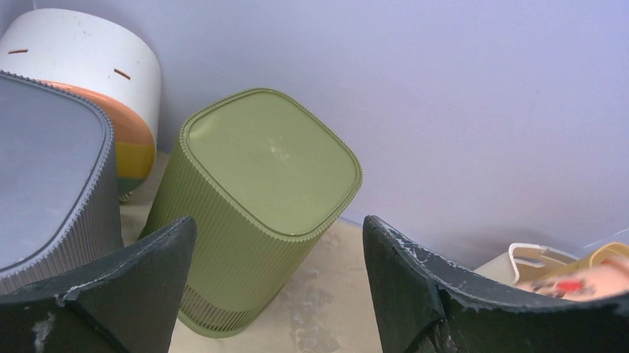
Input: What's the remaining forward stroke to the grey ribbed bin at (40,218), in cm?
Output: Close to 6.2 cm.
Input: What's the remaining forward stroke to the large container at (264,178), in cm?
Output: Close to 16.2 cm.
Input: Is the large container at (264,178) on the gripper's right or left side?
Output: The large container at (264,178)? left.
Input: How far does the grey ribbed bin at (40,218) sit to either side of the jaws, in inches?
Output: Around 7.5 in left.
